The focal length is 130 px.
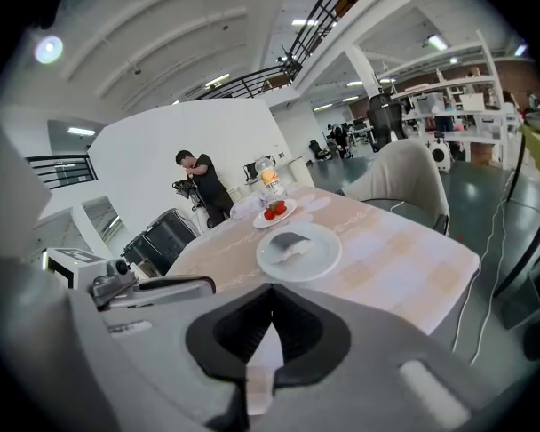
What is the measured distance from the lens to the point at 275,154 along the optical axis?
2.04 meters

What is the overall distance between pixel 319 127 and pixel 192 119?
455.6 centimetres

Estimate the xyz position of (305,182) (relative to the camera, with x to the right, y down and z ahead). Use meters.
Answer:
(0.626, -0.582, 2.255)

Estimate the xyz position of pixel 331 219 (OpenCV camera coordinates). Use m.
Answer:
(0.123, 0.006, 0.253)

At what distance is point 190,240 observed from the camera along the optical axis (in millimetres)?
2001

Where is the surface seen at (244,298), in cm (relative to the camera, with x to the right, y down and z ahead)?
(-1.7, 5.3, 7.9)

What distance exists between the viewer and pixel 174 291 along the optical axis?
94mm

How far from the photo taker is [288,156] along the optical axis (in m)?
2.34

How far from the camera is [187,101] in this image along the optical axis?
184.7 centimetres

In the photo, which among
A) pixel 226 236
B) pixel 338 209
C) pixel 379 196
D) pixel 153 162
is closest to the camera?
pixel 338 209

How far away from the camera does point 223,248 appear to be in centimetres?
39.9

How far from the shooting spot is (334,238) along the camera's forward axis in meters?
0.19

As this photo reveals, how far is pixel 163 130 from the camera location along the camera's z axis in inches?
72.71

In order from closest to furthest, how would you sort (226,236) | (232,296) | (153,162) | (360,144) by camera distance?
(232,296)
(226,236)
(153,162)
(360,144)

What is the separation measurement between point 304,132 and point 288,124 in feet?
2.18

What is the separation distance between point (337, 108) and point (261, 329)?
264.70 inches

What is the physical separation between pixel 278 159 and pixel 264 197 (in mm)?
1763

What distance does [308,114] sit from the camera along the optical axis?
432.2 centimetres

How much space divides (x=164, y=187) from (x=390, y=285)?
2.85 metres

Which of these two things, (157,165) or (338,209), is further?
(157,165)

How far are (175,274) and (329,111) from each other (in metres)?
6.47

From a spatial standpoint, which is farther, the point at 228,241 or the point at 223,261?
the point at 228,241

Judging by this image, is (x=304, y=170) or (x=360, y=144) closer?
(x=304, y=170)
